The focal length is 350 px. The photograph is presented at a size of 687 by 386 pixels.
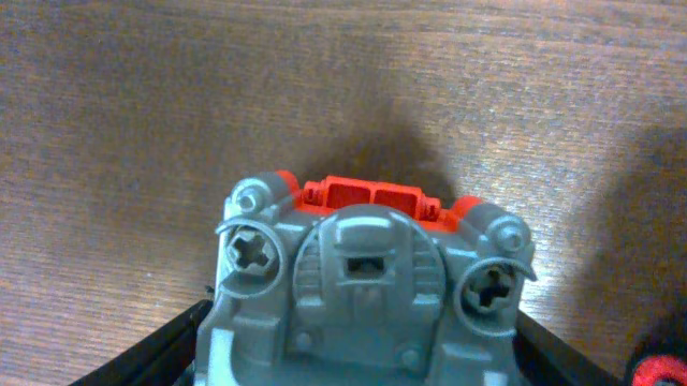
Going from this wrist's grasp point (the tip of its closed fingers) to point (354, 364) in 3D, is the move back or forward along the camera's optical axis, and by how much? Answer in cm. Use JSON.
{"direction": "back", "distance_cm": 2.4}

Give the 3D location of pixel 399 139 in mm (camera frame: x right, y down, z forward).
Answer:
(19, -17, 111)

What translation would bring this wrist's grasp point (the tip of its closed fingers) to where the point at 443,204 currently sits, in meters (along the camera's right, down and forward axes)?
(0.034, -0.031, 0.018)

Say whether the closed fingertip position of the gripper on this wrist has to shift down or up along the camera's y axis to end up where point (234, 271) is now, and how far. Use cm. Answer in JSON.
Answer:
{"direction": "up", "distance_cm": 1.8}

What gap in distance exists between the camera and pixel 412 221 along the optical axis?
0.07 m

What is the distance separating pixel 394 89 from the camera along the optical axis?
11.0 cm

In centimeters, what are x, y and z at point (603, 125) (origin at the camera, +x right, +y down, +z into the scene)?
(8.2, -2.0, 10.7)

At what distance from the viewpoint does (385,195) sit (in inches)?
3.67

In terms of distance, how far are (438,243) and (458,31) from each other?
0.07 meters

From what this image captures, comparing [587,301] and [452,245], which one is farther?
[587,301]

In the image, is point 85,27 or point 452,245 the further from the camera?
point 85,27

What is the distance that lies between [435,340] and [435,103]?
2.80 inches

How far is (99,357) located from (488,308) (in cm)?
13.7

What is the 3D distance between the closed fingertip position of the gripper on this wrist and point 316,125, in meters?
0.06

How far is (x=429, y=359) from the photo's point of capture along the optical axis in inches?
2.74

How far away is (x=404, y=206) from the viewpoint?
93 mm

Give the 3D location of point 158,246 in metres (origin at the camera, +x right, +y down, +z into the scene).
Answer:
(-0.063, 0.019, 0.120)

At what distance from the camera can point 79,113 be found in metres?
0.12

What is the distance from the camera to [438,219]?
9.1 cm

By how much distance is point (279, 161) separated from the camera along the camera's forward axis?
11.5cm

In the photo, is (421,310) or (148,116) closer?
(421,310)

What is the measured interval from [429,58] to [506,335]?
0.266 feet

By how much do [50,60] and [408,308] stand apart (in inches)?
5.42

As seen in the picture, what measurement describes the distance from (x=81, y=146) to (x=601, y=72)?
17.1 cm

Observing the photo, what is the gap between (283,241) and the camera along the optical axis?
7.0cm
